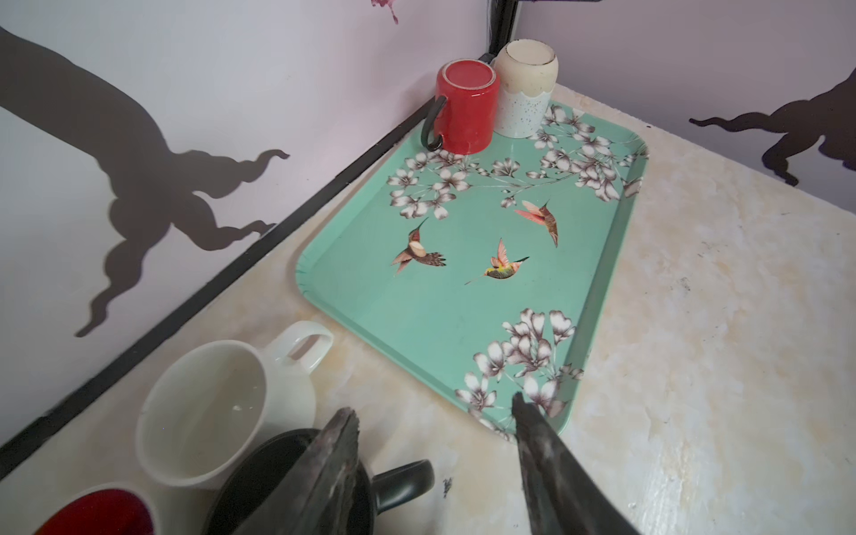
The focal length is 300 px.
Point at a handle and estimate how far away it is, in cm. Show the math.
Position in the image: (402, 483)
Edge pixels: (374, 496), (433, 471)
Size in the image = sqrt((433 - 374)^2 + (496 - 471)^2) = 64 px
Physical size ≈ 4.1 cm
Distance = focal length * physical size / size in the image = 300 * 4.1 / 64 = 19.2 cm
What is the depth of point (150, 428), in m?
0.187
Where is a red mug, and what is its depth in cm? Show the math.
Position in the image: (462, 114)
Edge pixels: (433, 102), (496, 112)
Size in the image = sqrt((496 - 433)^2 + (112 - 102)^2) = 64 px
Physical size ≈ 8.4 cm
Distance = focal length * physical size / size in the image = 300 * 8.4 / 64 = 39.4 cm
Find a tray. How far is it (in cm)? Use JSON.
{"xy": [495, 335], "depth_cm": 30.8}
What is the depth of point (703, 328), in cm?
32.3
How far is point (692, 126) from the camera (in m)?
0.519
